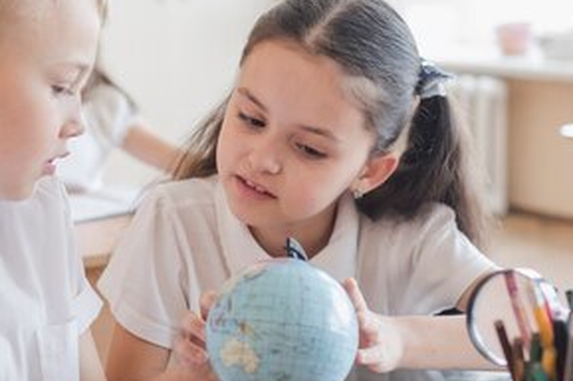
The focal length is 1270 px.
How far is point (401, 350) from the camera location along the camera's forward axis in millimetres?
1343

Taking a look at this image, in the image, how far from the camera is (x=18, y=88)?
3.71 feet

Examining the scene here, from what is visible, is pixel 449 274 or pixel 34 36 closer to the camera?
pixel 34 36

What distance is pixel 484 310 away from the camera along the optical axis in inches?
46.8

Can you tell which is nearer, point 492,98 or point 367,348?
point 367,348

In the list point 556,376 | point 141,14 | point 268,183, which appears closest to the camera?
point 556,376

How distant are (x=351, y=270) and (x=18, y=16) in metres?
0.61

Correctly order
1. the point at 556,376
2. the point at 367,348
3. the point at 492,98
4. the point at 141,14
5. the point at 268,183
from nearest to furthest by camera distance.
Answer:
the point at 556,376 → the point at 367,348 → the point at 268,183 → the point at 141,14 → the point at 492,98

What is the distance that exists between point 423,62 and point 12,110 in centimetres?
61

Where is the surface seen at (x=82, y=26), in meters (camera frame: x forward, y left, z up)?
(1.17, 0.19, 0.15)

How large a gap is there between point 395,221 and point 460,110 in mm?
180

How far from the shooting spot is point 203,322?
47.3 inches

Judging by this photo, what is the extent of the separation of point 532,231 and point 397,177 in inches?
168

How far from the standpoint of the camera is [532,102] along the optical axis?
5992mm

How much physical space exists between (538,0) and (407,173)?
490cm

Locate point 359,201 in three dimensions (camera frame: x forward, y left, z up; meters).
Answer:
(1.64, -0.09, -0.01)

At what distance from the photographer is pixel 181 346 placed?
1.28m

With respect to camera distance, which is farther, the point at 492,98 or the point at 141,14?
the point at 492,98

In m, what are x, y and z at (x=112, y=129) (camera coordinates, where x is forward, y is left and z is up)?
(3.22, 0.44, 0.15)

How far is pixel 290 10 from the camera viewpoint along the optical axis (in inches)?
58.2

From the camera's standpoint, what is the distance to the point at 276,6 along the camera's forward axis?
59.7 inches

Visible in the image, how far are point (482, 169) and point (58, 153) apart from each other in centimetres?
70

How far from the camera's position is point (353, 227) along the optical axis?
62.9 inches
